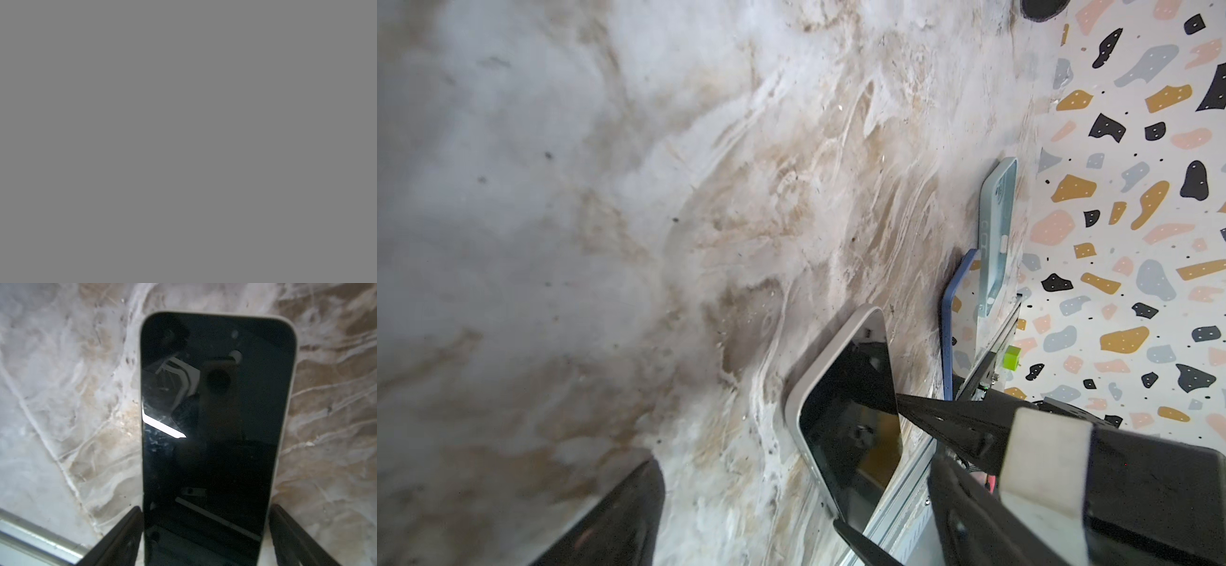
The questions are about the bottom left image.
Is the phone near x=209, y=434 within 3 cm of the gripper's line of approach? True or false?
Answer:
False
How far is the phone near x=209, y=434 from where the picture was taken? Measure in centimeters. Reply in plain English.
Answer:
The phone near x=209, y=434 sits about 8.7 cm away.
